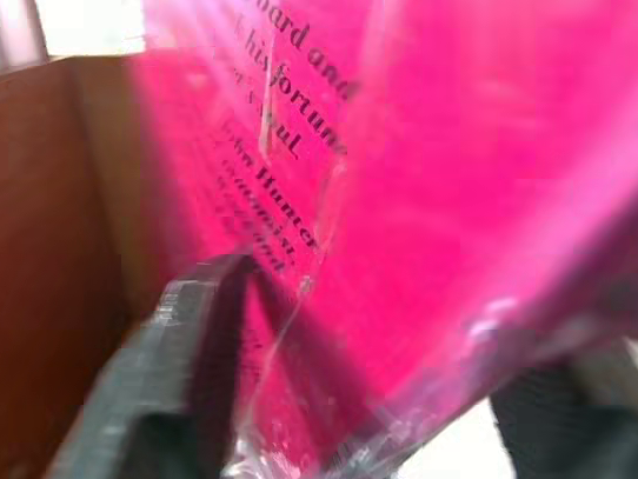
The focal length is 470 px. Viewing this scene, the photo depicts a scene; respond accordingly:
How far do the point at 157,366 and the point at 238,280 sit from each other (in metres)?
0.025

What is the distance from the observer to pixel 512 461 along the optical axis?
74mm

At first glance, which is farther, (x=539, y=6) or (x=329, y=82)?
(x=329, y=82)

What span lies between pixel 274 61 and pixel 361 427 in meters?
0.066

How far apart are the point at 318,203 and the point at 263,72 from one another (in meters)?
0.028

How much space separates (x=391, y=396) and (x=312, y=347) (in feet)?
0.066

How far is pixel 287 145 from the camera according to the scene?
8.6cm

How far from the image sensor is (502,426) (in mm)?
74

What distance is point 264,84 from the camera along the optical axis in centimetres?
8.7

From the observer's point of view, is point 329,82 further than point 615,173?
Yes

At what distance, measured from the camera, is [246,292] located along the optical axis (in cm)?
9.0

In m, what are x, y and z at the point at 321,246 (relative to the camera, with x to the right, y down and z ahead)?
(0.000, 0.001, 0.081)

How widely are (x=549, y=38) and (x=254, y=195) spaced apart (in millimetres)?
64

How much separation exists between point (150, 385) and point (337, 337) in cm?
3.3

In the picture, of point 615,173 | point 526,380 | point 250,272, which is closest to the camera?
point 615,173

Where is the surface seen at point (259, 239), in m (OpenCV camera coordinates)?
(-0.013, 0.000, 0.100)

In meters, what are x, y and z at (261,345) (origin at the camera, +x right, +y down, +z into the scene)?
(-0.013, 0.024, 0.104)

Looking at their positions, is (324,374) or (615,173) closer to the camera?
(615,173)

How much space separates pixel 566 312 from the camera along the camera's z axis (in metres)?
0.065

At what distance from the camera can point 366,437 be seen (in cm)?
7.8

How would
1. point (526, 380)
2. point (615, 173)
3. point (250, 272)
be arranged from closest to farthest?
point (615, 173) < point (526, 380) < point (250, 272)

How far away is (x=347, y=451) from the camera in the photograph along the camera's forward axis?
0.277 ft

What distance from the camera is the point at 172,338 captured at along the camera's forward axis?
6.4 cm
